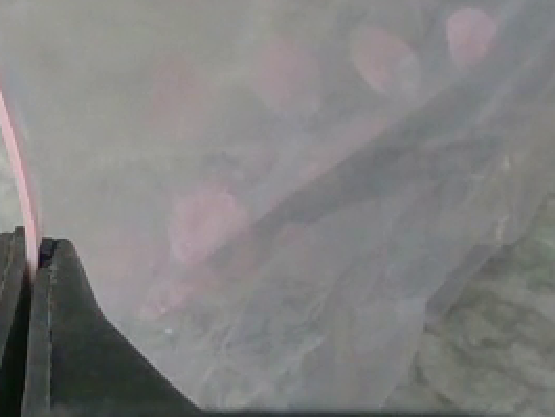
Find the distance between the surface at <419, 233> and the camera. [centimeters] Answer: ~40.0 cm
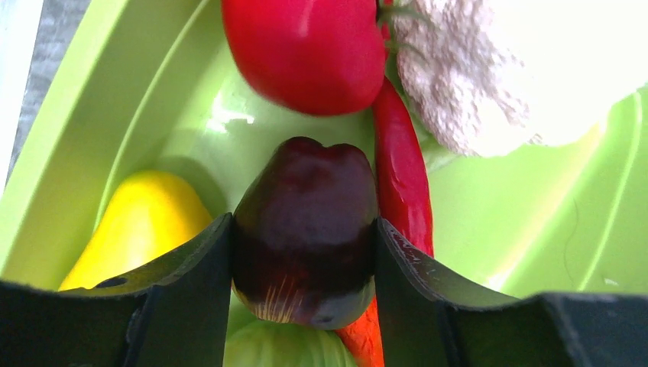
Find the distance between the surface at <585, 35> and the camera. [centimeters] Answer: ~11.5 cm
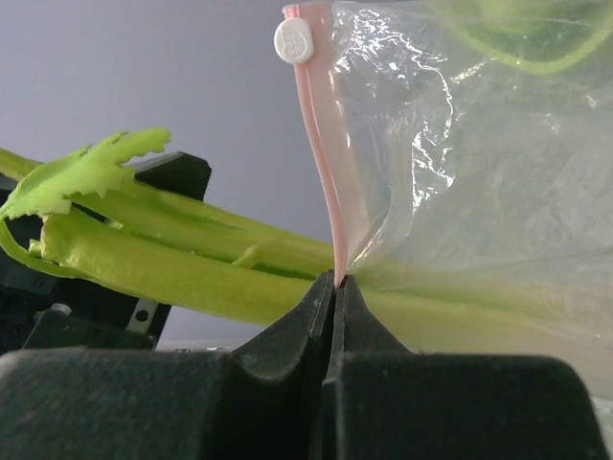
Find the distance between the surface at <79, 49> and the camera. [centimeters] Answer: ~50.9 cm
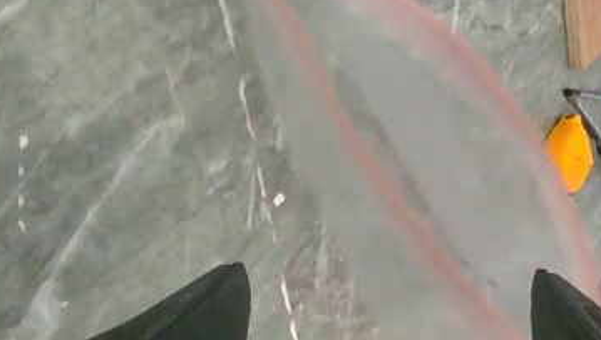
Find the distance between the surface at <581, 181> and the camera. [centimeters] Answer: ~58.5 cm
